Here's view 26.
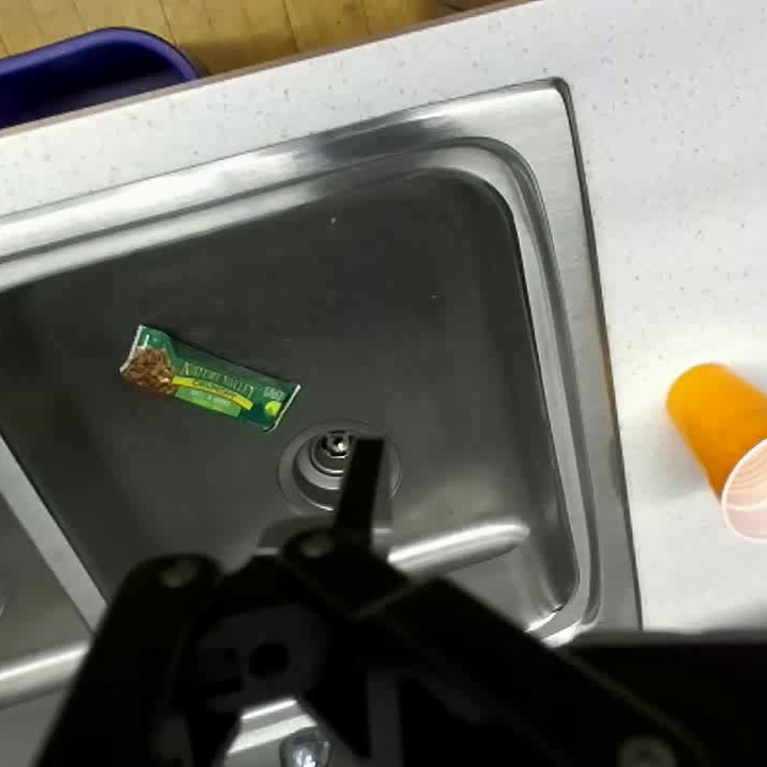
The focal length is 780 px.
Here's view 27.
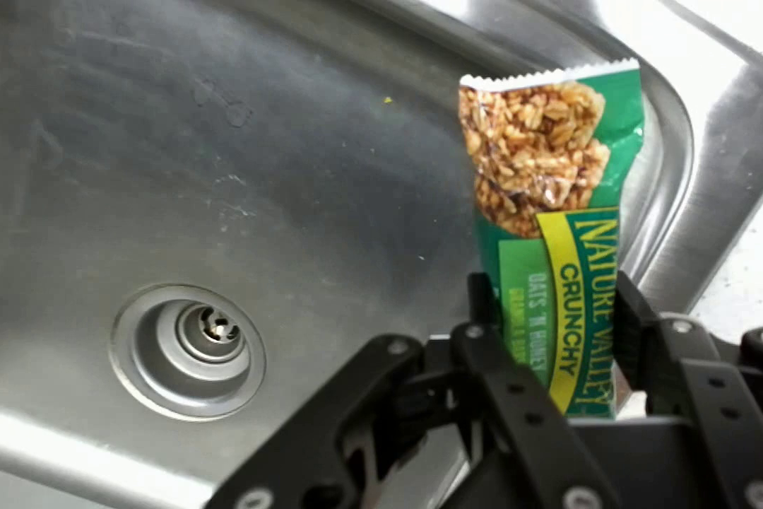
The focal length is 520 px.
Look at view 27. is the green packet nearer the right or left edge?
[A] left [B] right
B
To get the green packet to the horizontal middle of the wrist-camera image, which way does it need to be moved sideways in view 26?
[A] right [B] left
A
